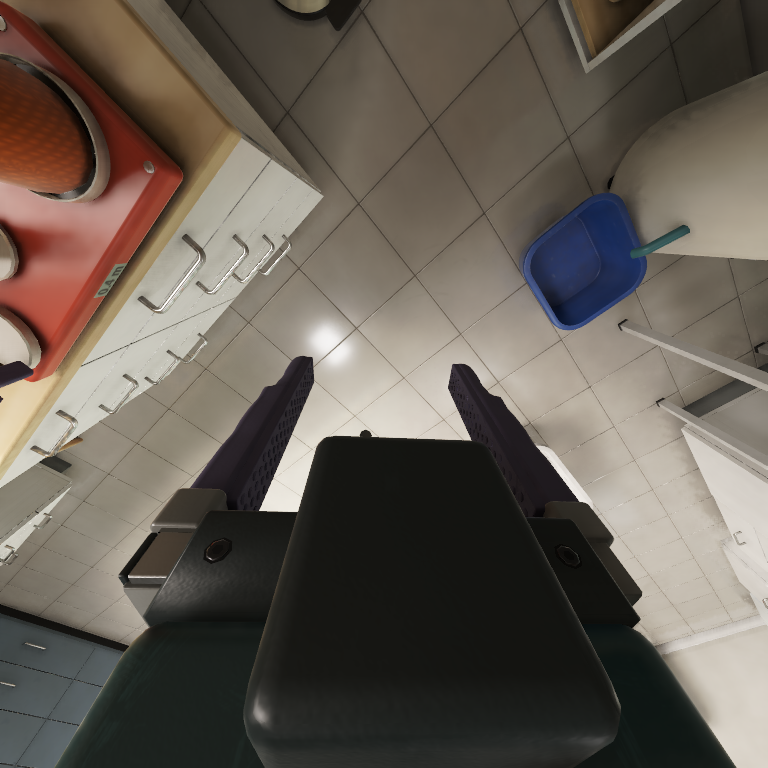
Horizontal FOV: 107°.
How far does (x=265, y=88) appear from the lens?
31.78 inches

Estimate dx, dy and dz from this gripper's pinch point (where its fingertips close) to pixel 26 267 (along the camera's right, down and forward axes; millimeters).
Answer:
(-351, -108, 109)

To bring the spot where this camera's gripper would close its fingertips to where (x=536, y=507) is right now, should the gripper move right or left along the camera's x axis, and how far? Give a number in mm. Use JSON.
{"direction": "right", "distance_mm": 43}

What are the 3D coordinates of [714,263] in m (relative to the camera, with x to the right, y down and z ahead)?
(1.235, -0.450, 1.054)

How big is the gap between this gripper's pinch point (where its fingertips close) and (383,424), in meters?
1.22

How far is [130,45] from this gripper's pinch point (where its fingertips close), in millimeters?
344

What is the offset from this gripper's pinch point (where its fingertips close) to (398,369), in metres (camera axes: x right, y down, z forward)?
(0.064, -0.057, 1.063)

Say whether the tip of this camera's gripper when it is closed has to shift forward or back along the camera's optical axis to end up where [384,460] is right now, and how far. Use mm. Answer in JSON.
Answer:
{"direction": "back", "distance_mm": 123}

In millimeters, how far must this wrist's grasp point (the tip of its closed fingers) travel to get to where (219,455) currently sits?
99

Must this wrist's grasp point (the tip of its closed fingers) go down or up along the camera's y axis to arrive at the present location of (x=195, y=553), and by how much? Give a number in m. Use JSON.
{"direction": "down", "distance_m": 0.038}

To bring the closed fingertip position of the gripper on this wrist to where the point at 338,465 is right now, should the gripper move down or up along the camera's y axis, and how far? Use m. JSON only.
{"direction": "down", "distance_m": 0.019}

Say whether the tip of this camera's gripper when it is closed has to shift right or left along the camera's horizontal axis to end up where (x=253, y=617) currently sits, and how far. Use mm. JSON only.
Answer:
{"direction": "left", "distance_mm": 19}

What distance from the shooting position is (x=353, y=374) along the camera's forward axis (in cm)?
123.9

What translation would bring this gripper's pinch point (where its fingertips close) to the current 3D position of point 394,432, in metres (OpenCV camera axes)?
(0.053, 0.246, 1.224)

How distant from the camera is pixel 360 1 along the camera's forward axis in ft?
2.32

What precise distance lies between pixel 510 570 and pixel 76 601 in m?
3.40

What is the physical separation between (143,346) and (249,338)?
0.53 metres

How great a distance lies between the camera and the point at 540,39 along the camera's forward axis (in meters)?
0.77

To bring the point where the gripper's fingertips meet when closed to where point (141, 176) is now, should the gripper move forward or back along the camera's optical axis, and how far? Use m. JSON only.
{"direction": "forward", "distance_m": 0.077}

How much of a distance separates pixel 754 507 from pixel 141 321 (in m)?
2.25
